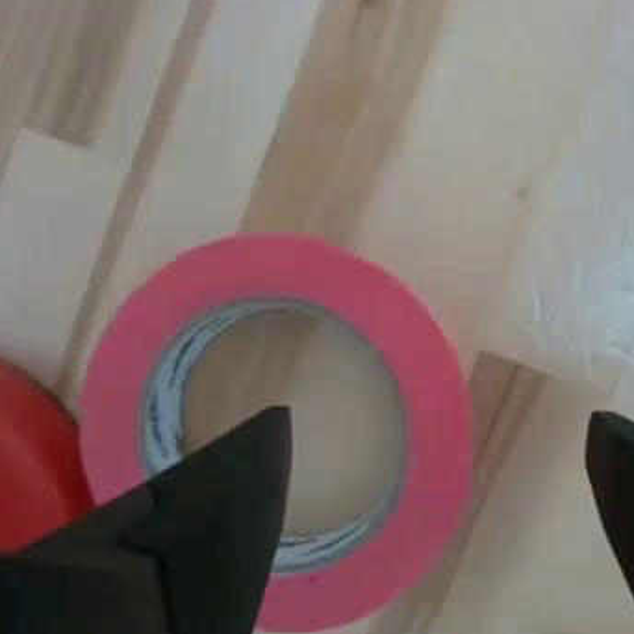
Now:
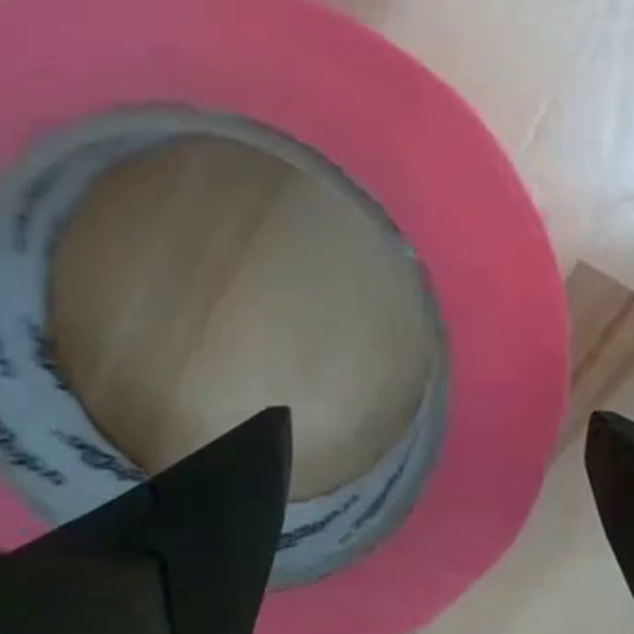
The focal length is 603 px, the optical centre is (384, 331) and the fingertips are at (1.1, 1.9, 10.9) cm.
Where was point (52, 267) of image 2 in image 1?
[183, 396]
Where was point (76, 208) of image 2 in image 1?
[198, 360]
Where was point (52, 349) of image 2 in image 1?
[182, 445]
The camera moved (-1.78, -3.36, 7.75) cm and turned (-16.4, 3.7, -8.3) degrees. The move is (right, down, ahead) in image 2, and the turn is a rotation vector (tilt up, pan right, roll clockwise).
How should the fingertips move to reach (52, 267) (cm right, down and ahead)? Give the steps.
Match in image 1: (183, 396)
Lens distortion: small
With the camera's turn undone = (183, 396) rotated by (16.4, -3.7, 8.3) degrees = (140, 188)
Parallax in x = 140 − 52 = 88 px
Pixels from centre = 140 − 384 = -244 px
Depth = (focal length × move right − pixels from centre × move ahead) / parallax = (603 × (-1.78) − (-244) × 7.75) / 88 = (-1073.34 − (-1891)) / 88 = 817.66 / 88 = 9.3 cm
Right of the camera = (x − centre x) × depth / focal length = (52 − 384) × 9.3 / 603 = -5.1 cm
Down from the camera = (y − centre y) × depth / focal length = (267 − 331) × 9.3 / 603 = -1.0 cm
Offset = (right, down, depth) − fingertips = (-5.1, -1.0, 9.3) − (1.1, 1.9, 10.9) = (-6.2, -2.9, -1.6) cm
Between the fingers? no
